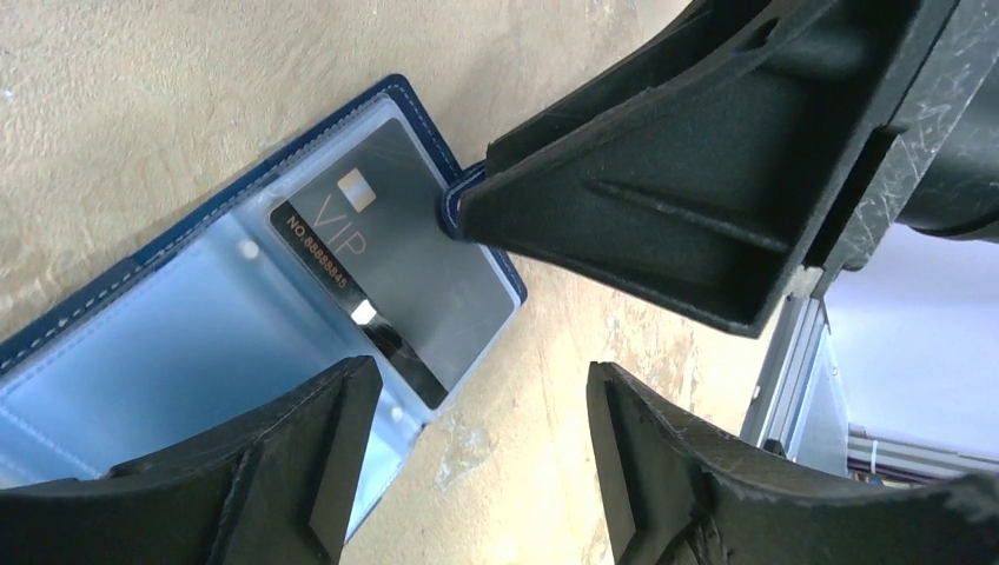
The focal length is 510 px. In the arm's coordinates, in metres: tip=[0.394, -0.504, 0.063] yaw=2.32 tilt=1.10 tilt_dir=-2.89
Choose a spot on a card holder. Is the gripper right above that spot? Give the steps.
Card holder: at (247, 300)
Spot straight below the gripper: (415, 361)
Offset right in the image ~ -0.055 m
Offset up in the image ~ 0.020 m
Image right, in the arm's axes = (cos(yaw), sin(yaw)) = (cos(2.32), sin(2.32)) = (-0.681, 0.732)
Image up, in the arm's axes = (-sin(yaw), cos(yaw)) = (-0.732, -0.681)
Move = offset right * image right + offset up * image up = -0.055 * (-0.681, 0.732) + 0.020 * (-0.732, -0.681) = (0.023, -0.054) m
Goal = tip + move = (0.394, -0.504) + (0.023, -0.054) = (0.417, -0.558) m
Distance to move = sqrt(0.023**2 + (-0.054)**2) = 0.059 m
Lined up (within 0.02 m)? 0.059 >= 0.02, so no
